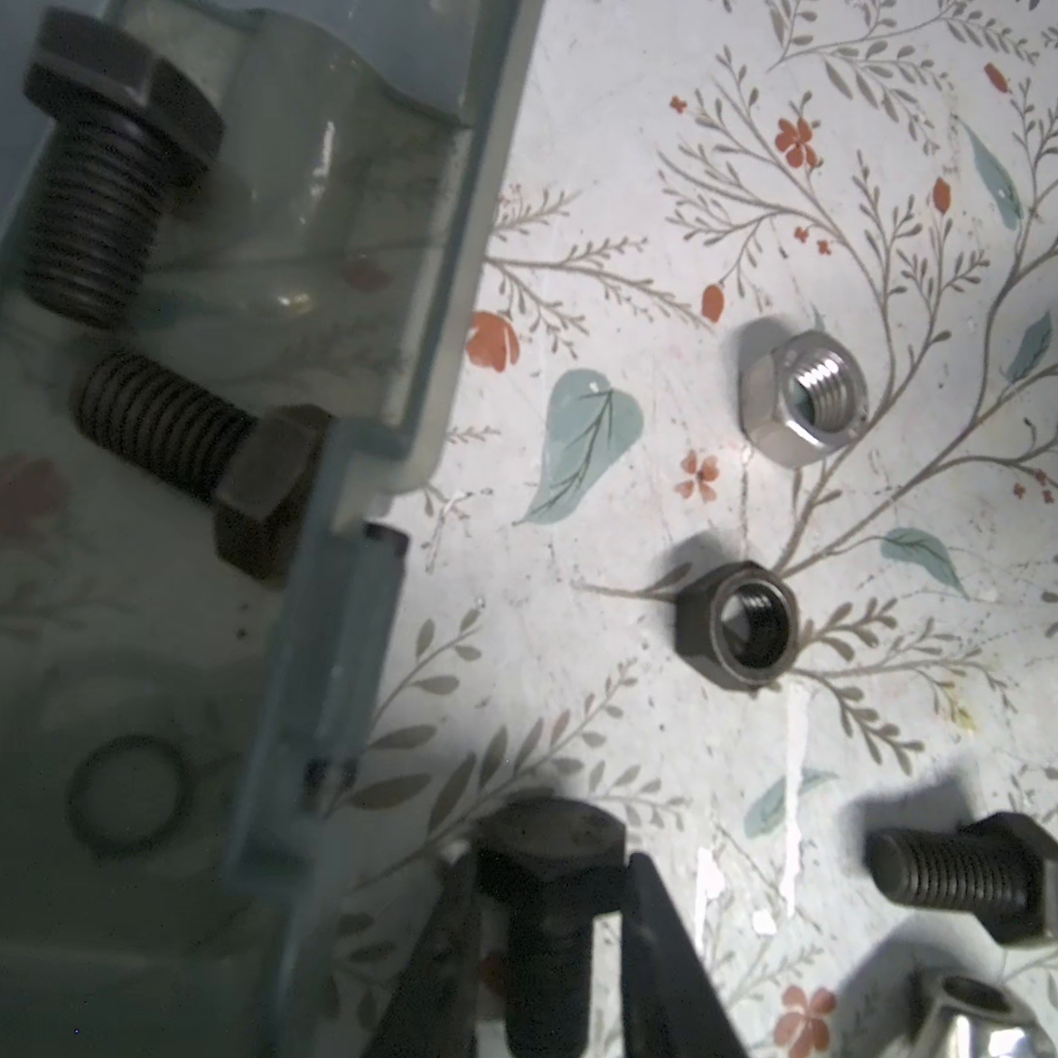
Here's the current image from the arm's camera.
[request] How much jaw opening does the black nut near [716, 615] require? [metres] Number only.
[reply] 0.023
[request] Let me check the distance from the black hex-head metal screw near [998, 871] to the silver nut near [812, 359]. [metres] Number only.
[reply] 0.102
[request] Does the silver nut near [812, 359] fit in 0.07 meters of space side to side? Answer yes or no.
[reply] Yes.
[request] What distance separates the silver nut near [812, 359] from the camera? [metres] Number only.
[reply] 0.129
